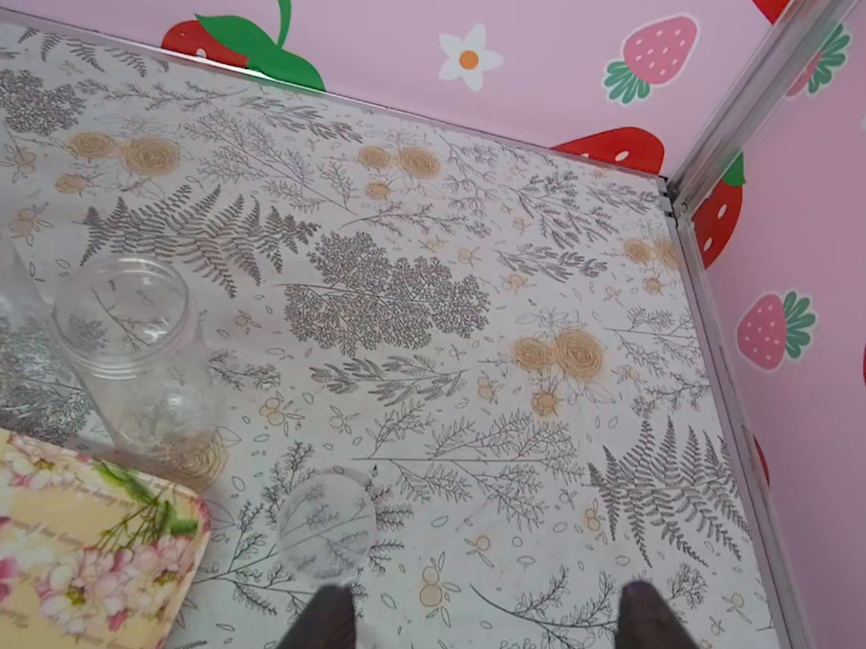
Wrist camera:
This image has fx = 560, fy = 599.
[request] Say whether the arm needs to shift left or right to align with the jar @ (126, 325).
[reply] left
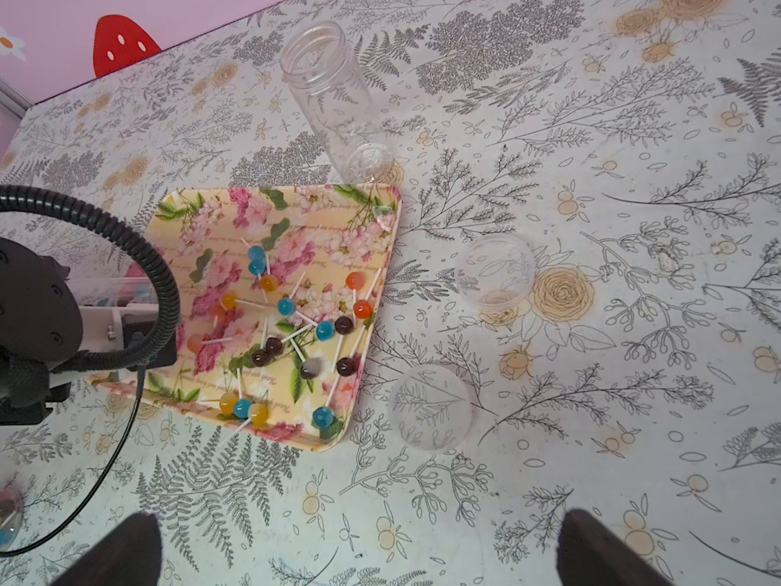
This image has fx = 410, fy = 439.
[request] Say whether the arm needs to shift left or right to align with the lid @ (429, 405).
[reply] right
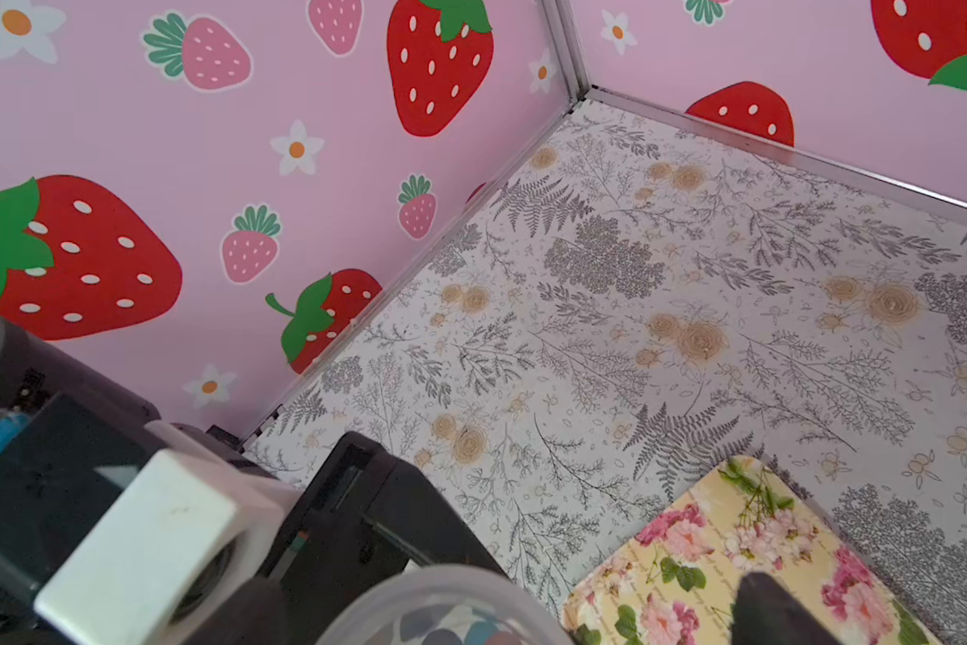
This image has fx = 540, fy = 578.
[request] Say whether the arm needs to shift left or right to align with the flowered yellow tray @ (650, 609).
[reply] right
